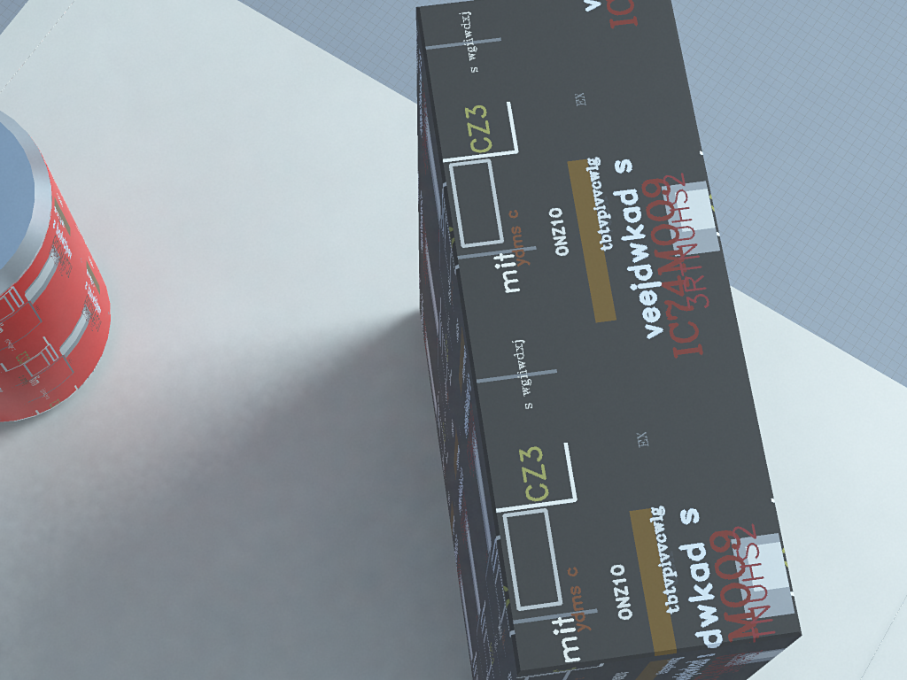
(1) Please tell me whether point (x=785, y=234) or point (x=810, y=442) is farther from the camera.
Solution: Point (x=785, y=234).
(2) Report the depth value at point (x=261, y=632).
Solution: 57.6 cm.
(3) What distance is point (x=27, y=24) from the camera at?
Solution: 64.9 cm.
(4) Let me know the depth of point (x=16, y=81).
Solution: 64.1 cm.
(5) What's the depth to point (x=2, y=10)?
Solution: 197.3 cm.
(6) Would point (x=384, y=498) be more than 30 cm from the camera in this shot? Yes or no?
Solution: Yes.
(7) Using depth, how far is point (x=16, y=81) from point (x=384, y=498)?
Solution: 21.1 cm.
